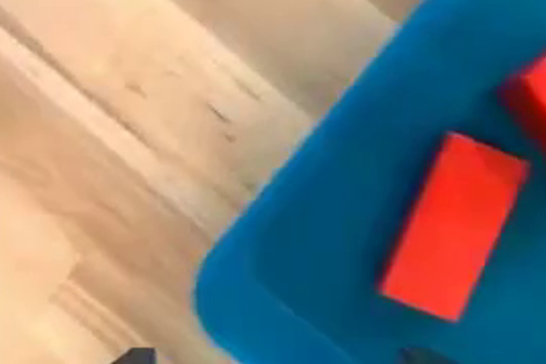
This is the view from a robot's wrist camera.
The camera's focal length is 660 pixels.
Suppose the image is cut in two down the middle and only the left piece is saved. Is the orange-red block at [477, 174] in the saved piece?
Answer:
no
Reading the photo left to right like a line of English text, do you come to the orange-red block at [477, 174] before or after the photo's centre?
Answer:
after
